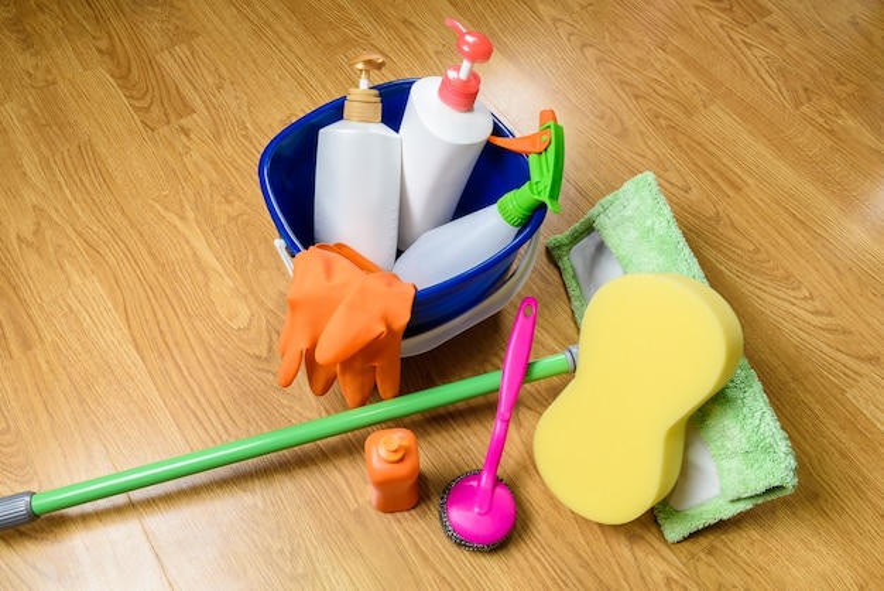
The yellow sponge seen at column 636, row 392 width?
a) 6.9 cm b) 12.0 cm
b
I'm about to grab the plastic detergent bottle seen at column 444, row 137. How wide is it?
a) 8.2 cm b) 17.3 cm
a
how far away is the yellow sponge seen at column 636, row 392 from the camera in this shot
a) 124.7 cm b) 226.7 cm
a
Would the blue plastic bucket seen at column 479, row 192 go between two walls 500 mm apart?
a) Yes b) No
a
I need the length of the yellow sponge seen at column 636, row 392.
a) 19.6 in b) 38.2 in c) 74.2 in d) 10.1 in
d
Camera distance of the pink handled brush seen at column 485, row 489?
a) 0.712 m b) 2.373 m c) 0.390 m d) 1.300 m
d
